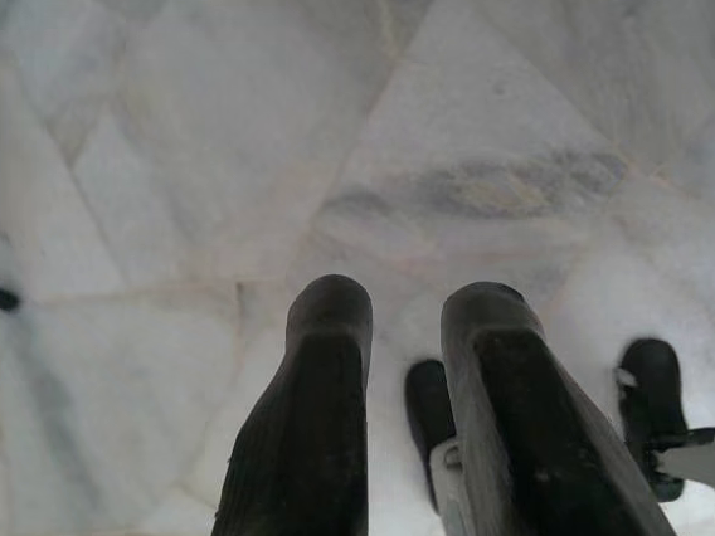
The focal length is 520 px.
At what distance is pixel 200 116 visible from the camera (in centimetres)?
67.0

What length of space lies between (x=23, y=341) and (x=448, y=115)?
2.047 ft

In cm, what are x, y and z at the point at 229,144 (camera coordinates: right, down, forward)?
(-16.3, -15.8, 66.3)

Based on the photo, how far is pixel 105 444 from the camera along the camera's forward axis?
0.662 metres

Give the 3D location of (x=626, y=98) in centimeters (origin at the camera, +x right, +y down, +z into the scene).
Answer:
(33.0, -20.8, 62.2)

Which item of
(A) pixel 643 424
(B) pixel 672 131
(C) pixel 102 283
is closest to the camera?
(A) pixel 643 424

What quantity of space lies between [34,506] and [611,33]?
949 mm

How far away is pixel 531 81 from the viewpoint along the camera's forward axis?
2.077 ft

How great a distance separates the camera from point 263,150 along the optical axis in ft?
2.159

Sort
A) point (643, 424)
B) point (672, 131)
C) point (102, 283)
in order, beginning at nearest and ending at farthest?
point (643, 424), point (672, 131), point (102, 283)

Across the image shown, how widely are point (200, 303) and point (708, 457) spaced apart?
0.571 meters

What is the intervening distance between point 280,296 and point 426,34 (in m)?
0.377

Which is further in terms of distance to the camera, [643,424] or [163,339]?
[163,339]

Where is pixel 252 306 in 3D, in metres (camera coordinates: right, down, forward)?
(-0.133, 0.049, 0.651)

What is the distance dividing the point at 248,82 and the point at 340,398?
664 millimetres

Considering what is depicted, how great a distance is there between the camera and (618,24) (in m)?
0.629

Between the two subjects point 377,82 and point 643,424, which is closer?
point 643,424

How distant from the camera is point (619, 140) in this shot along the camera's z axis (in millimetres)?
620

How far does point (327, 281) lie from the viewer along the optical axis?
0.103 m

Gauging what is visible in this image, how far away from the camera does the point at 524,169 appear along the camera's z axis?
2.060 feet

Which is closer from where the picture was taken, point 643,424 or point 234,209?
point 643,424

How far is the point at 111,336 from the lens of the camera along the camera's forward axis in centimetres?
66.7

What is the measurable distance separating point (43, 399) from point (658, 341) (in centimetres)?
78.1
